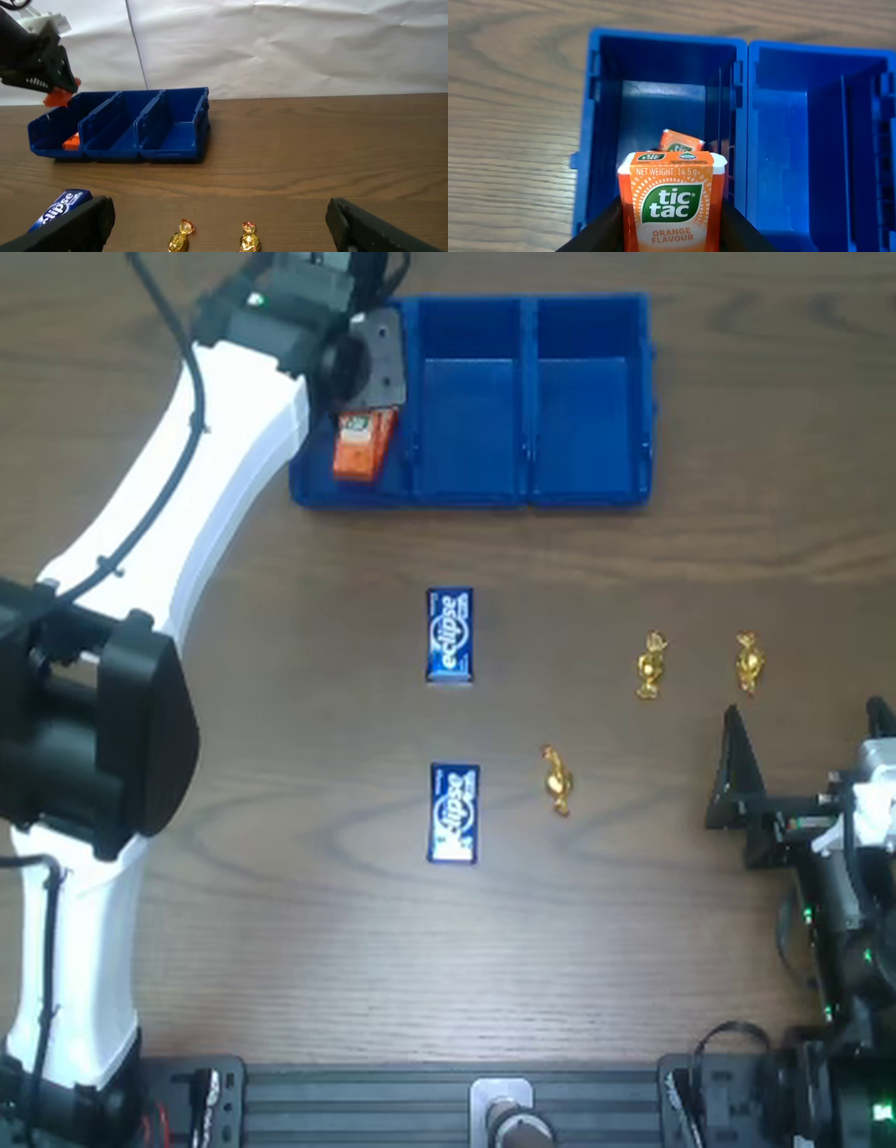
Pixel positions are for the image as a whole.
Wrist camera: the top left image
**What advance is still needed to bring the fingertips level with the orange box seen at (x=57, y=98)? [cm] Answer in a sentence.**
Moving straight along its axis, the tool tip reaches the level of the orange box seen at (x=57, y=98) after 29.2 cm.

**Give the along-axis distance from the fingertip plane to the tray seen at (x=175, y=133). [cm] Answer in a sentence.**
Ignoring sideways offset, the tray seen at (x=175, y=133) is ahead of the fingertips along the approach axis by 34.2 cm.

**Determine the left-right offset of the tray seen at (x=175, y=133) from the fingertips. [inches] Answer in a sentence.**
The left/right gap between the gripper fingers and the tray seen at (x=175, y=133) measures 4.2 in left.

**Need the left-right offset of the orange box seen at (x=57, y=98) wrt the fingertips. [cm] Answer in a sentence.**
The left-right offset of the orange box seen at (x=57, y=98) with respect to the end effector is 29.1 cm left.

